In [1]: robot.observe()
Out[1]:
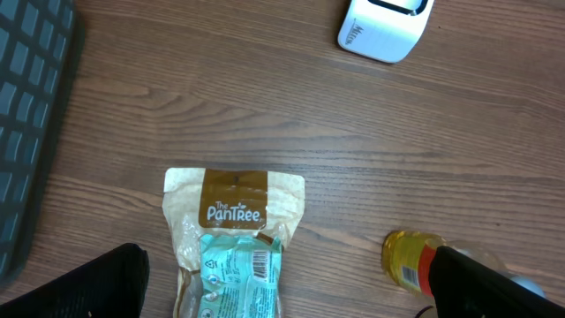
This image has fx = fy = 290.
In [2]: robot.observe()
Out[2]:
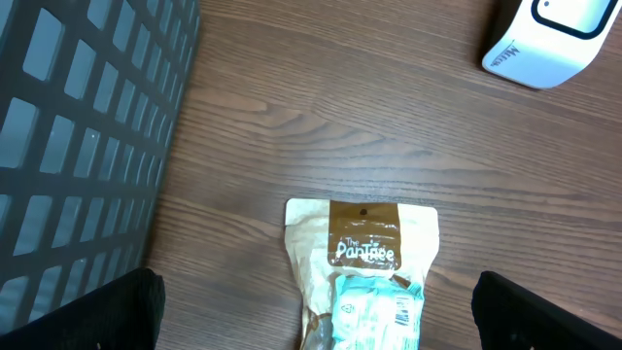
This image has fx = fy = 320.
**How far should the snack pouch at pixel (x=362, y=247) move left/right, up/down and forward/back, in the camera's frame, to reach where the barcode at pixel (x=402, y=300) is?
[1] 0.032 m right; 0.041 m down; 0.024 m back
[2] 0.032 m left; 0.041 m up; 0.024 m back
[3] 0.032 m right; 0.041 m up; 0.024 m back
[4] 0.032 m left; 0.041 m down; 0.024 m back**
1

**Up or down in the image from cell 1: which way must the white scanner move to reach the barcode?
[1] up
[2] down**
2

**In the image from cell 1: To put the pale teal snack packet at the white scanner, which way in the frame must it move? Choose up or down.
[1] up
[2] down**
1

